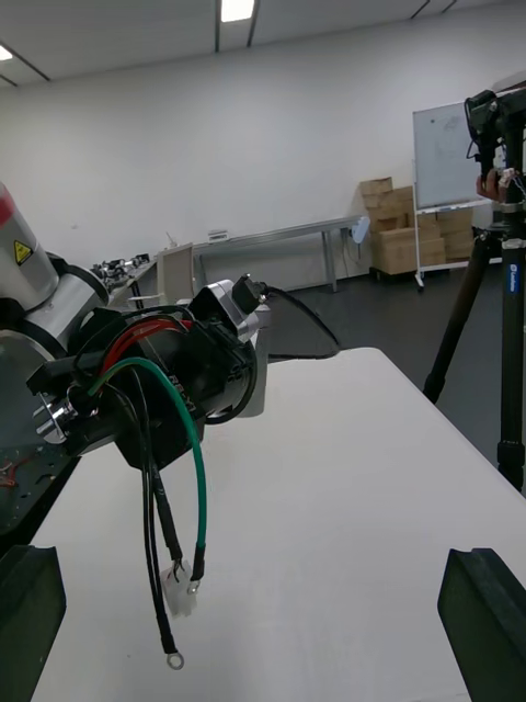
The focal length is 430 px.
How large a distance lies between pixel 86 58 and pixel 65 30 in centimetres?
54.6

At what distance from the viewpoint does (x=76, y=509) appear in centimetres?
71.9

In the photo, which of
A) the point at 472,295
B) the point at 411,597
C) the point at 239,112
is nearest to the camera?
the point at 411,597

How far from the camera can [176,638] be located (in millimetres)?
462

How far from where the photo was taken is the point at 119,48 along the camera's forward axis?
3886 millimetres

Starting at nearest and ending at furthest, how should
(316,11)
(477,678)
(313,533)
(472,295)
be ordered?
1. (477,678)
2. (313,533)
3. (472,295)
4. (316,11)

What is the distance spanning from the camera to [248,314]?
0.935 ft

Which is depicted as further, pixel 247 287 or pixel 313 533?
pixel 313 533

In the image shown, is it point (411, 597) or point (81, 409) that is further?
point (411, 597)

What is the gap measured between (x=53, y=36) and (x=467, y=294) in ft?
13.508

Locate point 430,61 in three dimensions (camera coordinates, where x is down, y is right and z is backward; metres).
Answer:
(-2.961, 1.767, -4.343)

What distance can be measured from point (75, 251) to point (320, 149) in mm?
2880

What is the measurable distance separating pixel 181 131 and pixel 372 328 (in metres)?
2.869

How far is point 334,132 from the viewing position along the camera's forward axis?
4502mm

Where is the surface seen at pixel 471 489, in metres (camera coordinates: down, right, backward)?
(0.195, 0.304, -0.605)

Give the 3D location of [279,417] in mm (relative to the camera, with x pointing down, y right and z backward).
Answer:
(137, 48, -906)

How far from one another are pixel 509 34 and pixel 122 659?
5.827 metres

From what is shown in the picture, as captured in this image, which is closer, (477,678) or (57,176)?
(477,678)

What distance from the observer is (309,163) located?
15.016 ft

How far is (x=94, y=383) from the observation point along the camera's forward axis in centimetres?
25.6

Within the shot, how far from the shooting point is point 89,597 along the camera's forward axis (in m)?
0.536

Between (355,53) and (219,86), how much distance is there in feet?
4.622

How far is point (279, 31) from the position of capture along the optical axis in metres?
4.083
